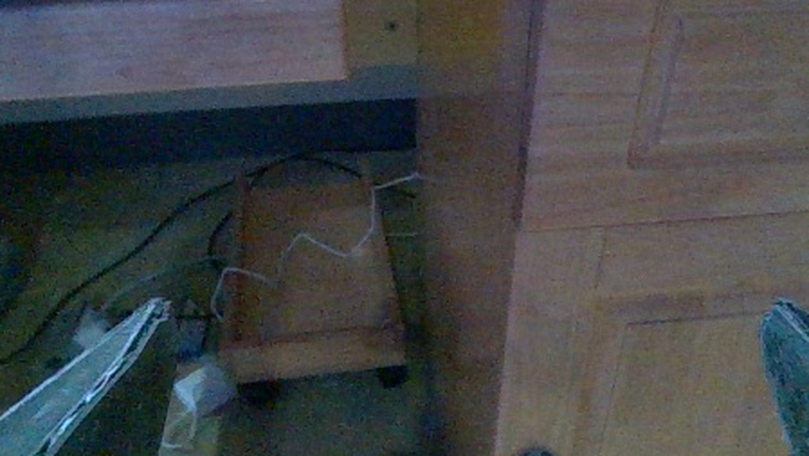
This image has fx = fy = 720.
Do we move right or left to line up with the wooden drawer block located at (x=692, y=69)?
Right for the wooden drawer block located at (x=692, y=69).

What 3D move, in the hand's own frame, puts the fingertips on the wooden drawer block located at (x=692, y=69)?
Shift 15.6 centimetres to the right, 8.7 centimetres down and 30.8 centimetres forward.

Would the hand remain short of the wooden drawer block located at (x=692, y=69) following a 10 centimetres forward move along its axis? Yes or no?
Yes

